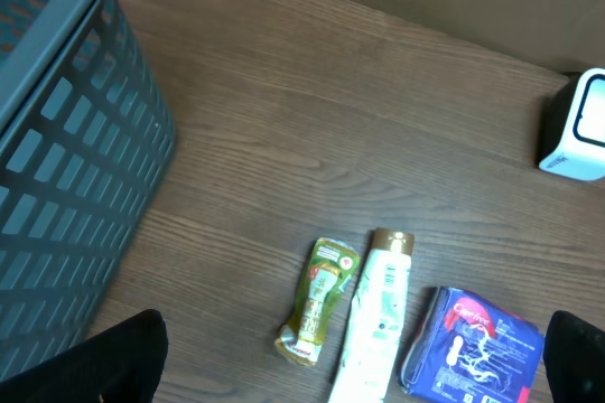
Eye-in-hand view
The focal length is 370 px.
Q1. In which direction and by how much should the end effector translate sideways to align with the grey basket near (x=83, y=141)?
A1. 19.2 cm to the left, more or less.

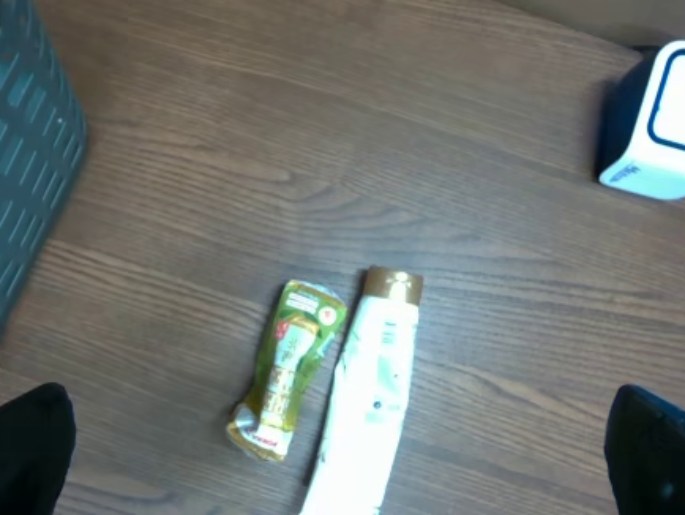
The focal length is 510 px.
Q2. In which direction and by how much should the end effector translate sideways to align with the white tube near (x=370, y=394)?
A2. 3.0 cm to the right, more or less.

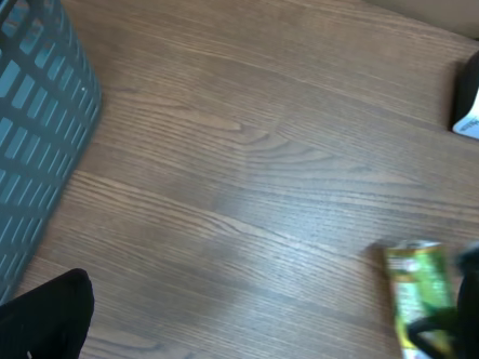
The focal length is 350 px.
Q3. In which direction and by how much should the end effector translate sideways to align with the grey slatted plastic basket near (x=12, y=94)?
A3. 18.7 cm to the left, more or less.

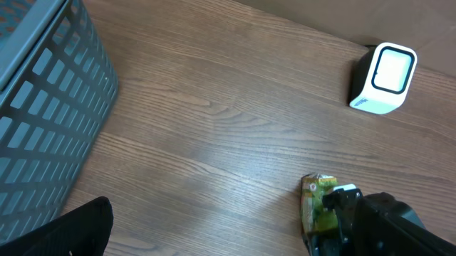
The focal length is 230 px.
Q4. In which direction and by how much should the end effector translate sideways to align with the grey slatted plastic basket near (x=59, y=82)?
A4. 18.7 cm to the left, more or less.

